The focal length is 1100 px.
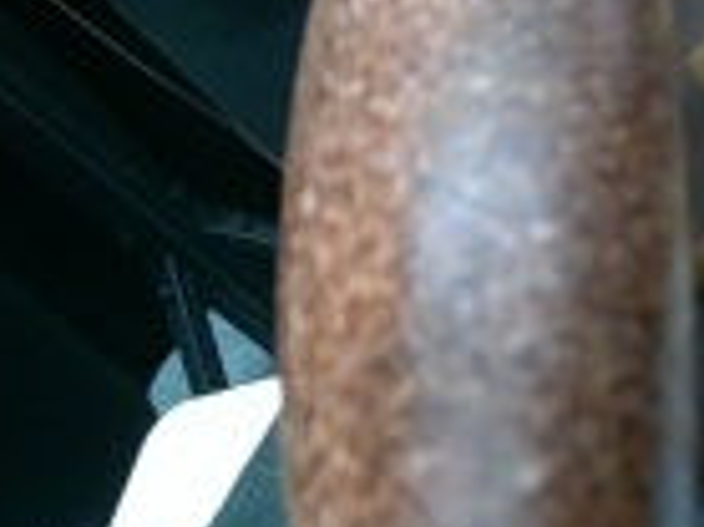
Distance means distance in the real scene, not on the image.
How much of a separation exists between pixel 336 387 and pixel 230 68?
1564 mm

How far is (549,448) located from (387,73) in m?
0.021

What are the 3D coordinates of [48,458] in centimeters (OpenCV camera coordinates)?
(-40.2, 26.7, 154.5)

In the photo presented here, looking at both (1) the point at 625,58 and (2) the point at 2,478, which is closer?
(1) the point at 625,58

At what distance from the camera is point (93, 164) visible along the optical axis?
1.458m

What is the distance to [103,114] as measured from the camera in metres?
1.492

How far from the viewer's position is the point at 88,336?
1637 millimetres

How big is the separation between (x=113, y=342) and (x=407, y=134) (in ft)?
5.414

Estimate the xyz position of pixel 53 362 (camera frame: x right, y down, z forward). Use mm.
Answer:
(-402, 141, 1592)

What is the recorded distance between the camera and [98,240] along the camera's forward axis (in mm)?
1573

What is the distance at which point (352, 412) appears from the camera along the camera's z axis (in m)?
0.054

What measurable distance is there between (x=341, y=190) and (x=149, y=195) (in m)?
1.484

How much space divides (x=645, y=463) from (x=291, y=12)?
5.178 feet

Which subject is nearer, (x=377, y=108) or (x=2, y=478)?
(x=377, y=108)

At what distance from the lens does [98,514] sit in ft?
5.216

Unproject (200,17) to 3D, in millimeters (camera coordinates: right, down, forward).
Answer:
(-194, -325, 1580)

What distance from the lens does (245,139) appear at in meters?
1.555

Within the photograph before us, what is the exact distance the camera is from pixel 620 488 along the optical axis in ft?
0.160

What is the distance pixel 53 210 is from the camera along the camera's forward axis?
154.2cm
